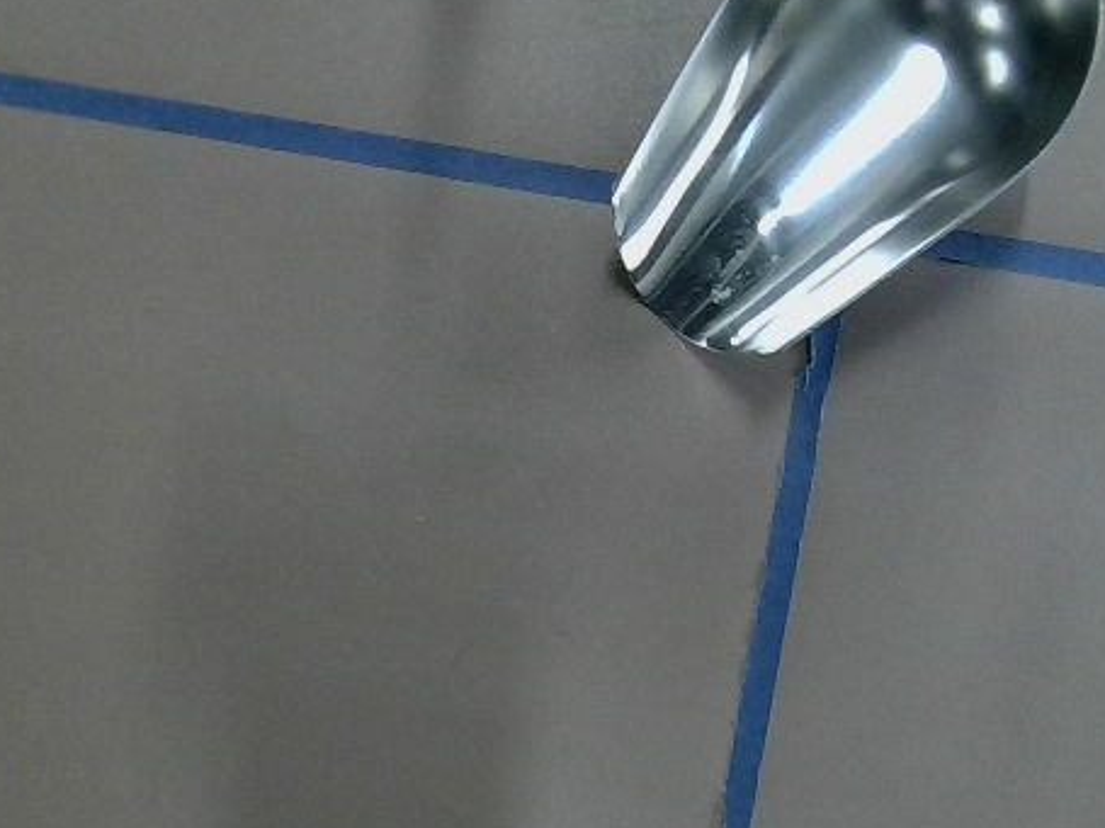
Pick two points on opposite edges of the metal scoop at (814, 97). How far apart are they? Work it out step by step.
True span ≈ 9.5 cm
Endpoints: (704, 30), (988, 203)
Apparent span = sqrt((988 - 704)^2 + (203 - 30)^2) = 333 px
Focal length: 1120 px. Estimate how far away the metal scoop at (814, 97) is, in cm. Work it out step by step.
Distance from the camera = focal length * true span / apparent span = 1120 * 9.5 / 333 = 32.0 cm
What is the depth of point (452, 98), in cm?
35.2
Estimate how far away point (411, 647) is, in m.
0.354
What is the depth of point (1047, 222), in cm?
34.7
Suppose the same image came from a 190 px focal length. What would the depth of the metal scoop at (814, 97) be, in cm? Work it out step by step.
Distance from the camera = focal length * true span / apparent span = 190 * 9.5 / 333 = 5.4 cm
